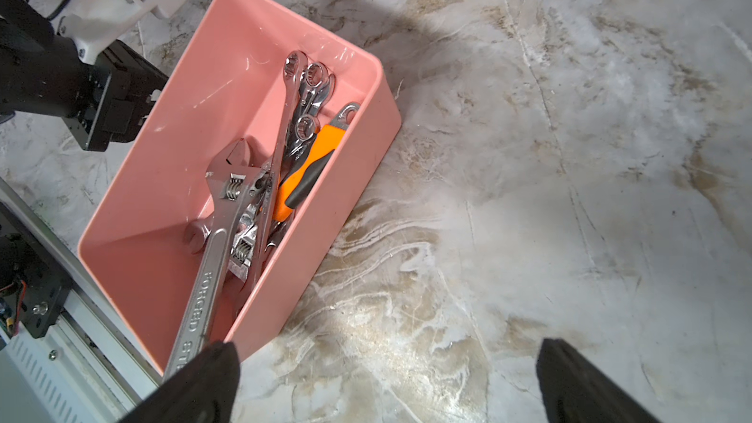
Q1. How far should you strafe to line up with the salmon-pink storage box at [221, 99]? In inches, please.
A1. 5.9 in to the left

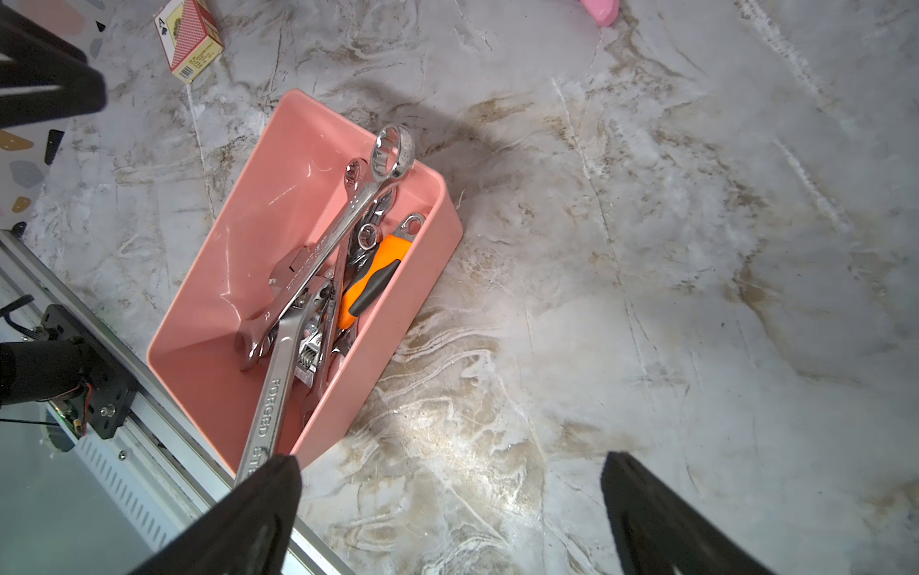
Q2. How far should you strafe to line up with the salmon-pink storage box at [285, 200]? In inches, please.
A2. 5.8 in to the left

